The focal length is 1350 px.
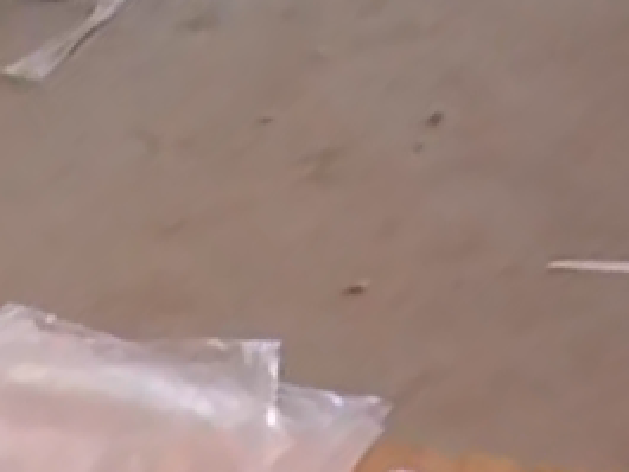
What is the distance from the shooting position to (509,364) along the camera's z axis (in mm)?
1700

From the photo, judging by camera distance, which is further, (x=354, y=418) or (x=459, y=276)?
(x=459, y=276)

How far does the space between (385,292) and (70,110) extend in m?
0.739

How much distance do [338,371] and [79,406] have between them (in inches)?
33.44

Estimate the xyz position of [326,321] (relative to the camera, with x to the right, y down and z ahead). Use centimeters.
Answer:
(1.5, 10.8, 169.3)

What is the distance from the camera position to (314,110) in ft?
7.067

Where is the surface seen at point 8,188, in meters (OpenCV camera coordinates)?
(-0.494, -0.076, 2.179)

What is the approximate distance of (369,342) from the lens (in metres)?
1.691

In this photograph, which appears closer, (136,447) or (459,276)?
(136,447)

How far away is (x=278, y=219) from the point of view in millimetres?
1745

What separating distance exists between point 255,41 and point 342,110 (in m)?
0.177

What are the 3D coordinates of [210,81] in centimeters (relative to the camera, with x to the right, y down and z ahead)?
(-16.7, -24.6, 216.9)

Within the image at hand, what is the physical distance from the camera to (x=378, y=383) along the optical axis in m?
1.658

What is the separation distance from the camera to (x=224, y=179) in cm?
173.4

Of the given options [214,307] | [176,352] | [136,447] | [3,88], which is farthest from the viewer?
[3,88]

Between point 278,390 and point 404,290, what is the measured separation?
0.929 metres

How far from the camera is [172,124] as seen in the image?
7.168 ft

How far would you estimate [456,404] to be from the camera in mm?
1652

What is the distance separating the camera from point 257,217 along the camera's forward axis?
1.725 meters

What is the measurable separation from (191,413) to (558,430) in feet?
2.938

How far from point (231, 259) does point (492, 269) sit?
13.95 inches

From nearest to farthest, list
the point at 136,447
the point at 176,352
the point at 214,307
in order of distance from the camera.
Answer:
1. the point at 136,447
2. the point at 176,352
3. the point at 214,307

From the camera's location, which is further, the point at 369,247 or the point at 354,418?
the point at 369,247
